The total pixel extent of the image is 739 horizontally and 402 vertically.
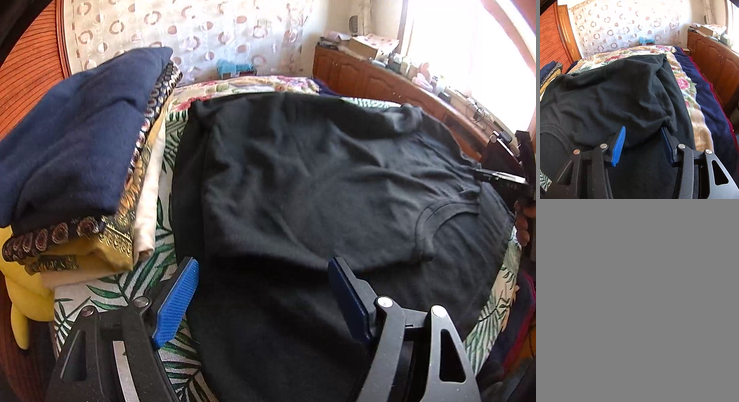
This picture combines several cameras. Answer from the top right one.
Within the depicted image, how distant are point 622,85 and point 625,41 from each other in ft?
6.10

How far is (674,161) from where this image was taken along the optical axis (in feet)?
0.20

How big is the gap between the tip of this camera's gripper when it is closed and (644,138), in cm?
1.1

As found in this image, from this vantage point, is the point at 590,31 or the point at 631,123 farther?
the point at 590,31

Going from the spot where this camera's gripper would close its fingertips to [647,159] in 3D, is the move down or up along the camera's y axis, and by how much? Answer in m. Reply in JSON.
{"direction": "down", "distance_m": 0.041}

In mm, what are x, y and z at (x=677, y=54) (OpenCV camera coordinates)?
(414, -507, 928)

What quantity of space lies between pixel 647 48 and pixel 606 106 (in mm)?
1119

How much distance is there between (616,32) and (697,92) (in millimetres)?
1814

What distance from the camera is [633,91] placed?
186 millimetres

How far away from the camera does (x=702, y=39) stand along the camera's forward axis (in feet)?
3.23

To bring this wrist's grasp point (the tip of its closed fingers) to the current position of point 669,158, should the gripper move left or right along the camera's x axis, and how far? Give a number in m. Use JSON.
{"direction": "right", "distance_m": 0.020}

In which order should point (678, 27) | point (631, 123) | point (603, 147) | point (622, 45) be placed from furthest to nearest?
point (622, 45)
point (678, 27)
point (631, 123)
point (603, 147)

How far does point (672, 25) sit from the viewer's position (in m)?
1.31

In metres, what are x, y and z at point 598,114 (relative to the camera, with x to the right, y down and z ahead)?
(-0.077, 0.027, 0.170)

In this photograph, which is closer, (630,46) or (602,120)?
(602,120)

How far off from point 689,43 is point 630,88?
1.91m

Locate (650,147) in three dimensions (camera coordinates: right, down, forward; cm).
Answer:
(1.5, 7.0, 12.7)

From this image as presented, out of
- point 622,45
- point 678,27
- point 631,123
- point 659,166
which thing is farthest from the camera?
point 622,45

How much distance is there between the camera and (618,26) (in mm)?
1423

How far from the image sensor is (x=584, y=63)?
1.05 meters

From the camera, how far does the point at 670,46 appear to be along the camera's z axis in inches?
43.67

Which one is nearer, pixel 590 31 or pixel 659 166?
pixel 659 166

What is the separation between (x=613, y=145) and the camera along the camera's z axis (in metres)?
0.08

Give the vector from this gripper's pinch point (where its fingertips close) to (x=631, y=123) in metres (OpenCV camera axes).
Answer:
(-0.017, -0.006, 0.019)

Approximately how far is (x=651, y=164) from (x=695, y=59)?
174.1 centimetres

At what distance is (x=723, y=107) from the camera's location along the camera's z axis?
80.7cm

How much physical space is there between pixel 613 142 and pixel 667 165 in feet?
0.28
